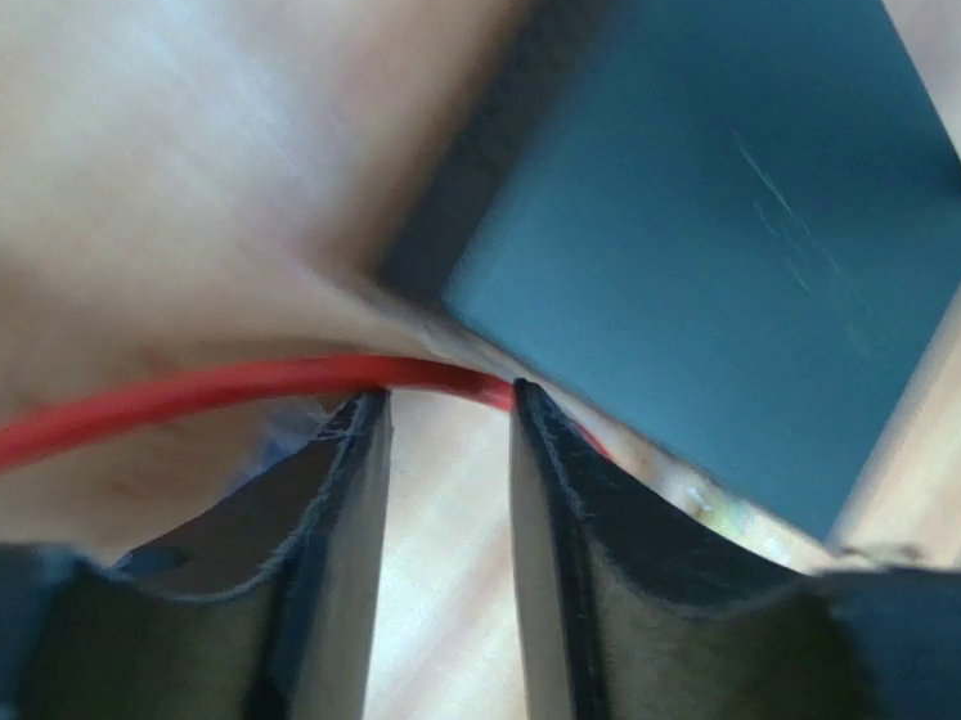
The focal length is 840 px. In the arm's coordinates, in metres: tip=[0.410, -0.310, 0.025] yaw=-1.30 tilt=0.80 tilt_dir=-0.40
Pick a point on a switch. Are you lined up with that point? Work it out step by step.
Switch: pixel (721, 232)
Going straight down, the gripper lands at: (422, 386)
Offset right in the image ≈ 0.052 m
Offset up in the image ≈ 0.028 m
Image right, in the arm's axes = (cos(yaw), sin(yaw)) = (cos(-1.30), sin(-1.30)) = (0.267, -0.964)
Image up, in the arm's axes = (-sin(yaw), cos(yaw)) = (0.964, 0.267)
Move = offset right · image right + offset up · image up = 0.052 · (0.267, -0.964) + 0.028 · (0.964, 0.267) = (0.041, -0.043) m
New position = tip + move = (0.410, -0.310) + (0.041, -0.043) = (0.451, -0.353) m
Distance to move = √(0.041² + (-0.043)²) = 0.059 m
Lined up (within 0.02 m)? 0.059 ≥ 0.02, so no
